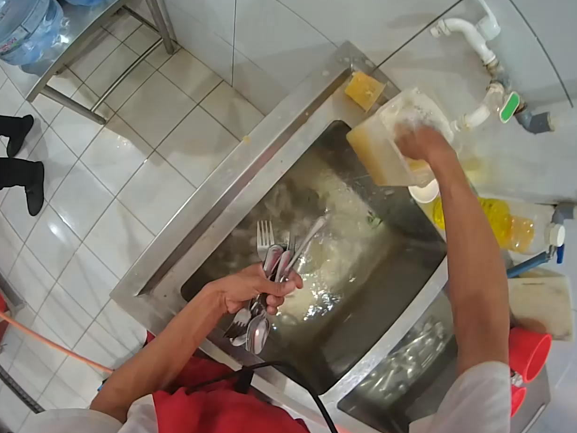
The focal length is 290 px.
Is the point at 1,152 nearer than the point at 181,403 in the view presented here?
No

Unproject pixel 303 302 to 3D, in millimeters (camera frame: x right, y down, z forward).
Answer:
(43, 231, 754)

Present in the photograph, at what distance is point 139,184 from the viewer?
3.932 feet

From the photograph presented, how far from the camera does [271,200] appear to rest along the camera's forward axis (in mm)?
757

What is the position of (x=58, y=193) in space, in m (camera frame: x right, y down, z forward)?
(-1.130, -0.127, 1.094)

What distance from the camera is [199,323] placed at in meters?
0.391

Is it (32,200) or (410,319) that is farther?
(32,200)

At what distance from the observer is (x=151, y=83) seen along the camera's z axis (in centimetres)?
117.0

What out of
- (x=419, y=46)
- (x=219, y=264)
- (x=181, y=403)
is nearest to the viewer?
(x=181, y=403)

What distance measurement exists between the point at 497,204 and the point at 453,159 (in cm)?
14.1

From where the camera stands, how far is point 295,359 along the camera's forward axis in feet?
2.279

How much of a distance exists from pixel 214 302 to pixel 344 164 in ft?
1.544

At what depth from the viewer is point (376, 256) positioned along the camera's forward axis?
778 mm

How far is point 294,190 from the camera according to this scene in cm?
74.9

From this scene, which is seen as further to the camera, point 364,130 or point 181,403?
point 364,130

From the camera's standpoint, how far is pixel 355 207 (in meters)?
0.766

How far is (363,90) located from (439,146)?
0.185 m

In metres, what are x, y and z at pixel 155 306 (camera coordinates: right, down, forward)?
(-0.240, 0.167, 0.471)

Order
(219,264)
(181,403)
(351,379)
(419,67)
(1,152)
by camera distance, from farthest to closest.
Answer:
1. (1,152)
2. (219,264)
3. (351,379)
4. (419,67)
5. (181,403)

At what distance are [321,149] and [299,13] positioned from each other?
33.6 cm

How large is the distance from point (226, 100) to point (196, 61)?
0.262m

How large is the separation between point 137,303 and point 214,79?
1145 millimetres

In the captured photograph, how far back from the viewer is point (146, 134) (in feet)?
3.931
